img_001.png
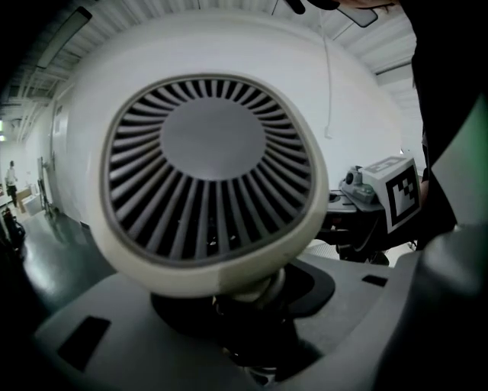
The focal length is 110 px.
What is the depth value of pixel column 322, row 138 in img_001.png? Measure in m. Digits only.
0.831
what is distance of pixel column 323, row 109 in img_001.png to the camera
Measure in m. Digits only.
0.755
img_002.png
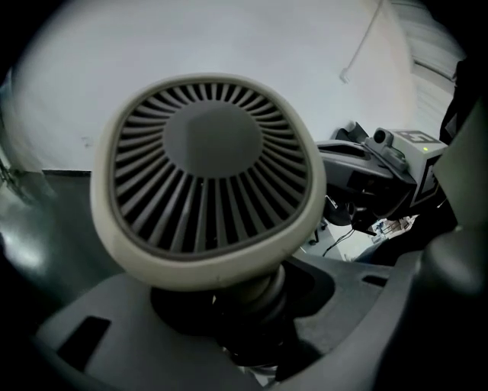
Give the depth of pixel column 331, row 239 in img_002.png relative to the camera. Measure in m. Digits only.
1.378
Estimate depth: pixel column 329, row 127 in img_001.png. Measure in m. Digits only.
0.803
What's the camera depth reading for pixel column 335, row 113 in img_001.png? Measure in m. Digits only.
0.769
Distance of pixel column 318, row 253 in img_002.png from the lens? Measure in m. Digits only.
1.129
